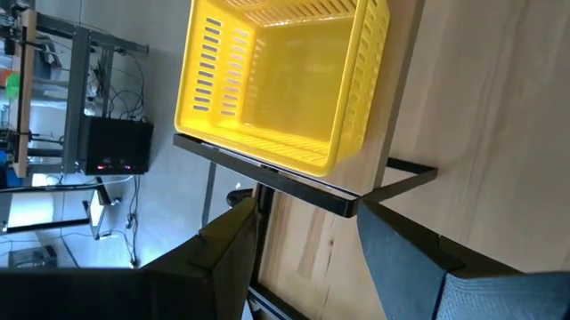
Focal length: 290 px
finger-to-yellow basket near (283, 54) gap - 16.6 centimetres
